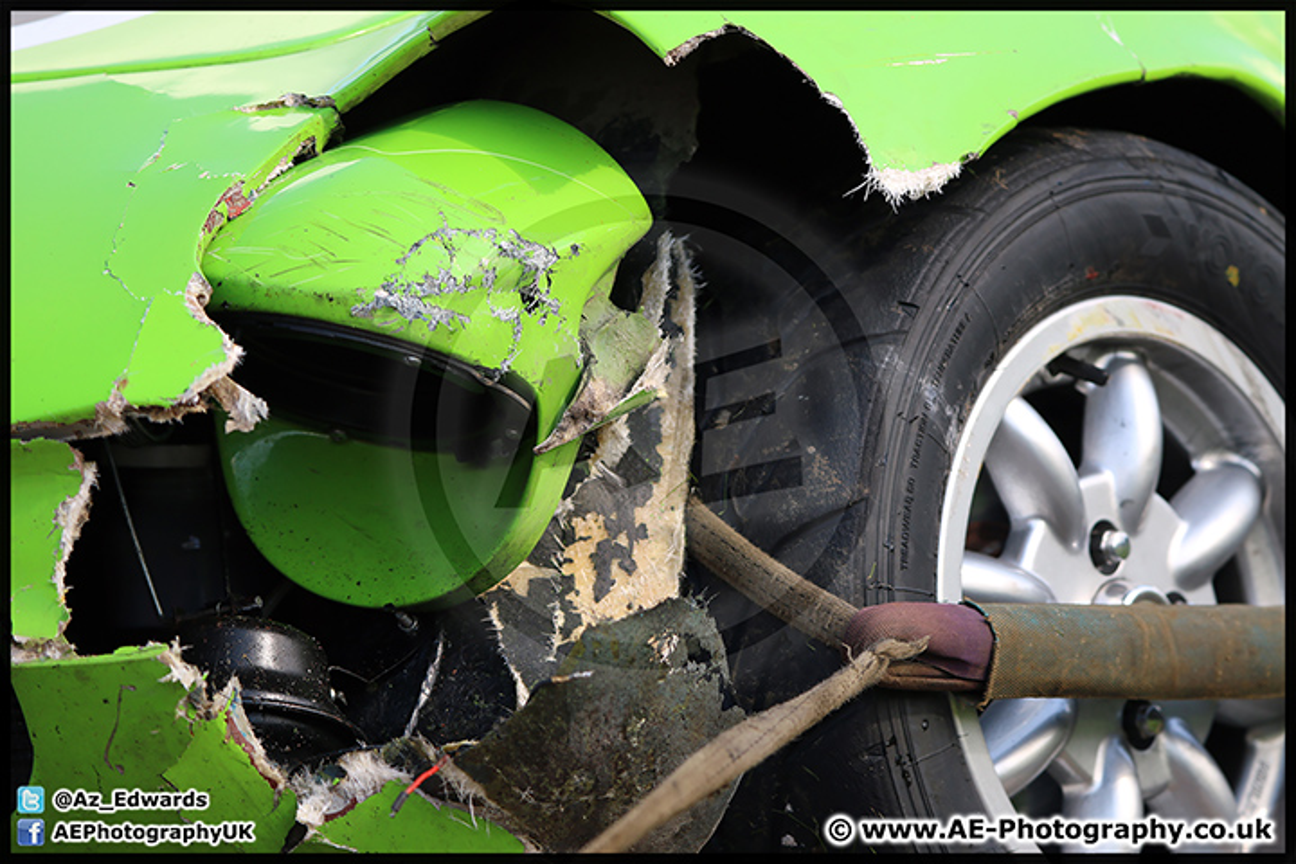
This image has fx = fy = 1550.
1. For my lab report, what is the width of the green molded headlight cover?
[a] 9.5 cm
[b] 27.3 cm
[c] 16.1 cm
b
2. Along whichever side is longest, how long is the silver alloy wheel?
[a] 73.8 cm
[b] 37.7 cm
b
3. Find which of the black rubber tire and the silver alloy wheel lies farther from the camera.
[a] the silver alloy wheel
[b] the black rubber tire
a
